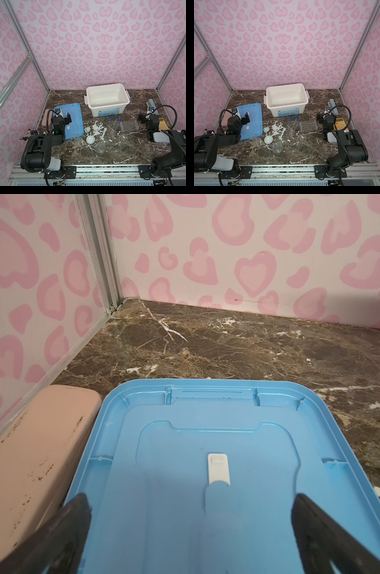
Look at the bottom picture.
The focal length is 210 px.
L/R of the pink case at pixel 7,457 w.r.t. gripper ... left
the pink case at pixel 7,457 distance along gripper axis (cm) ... 7.3
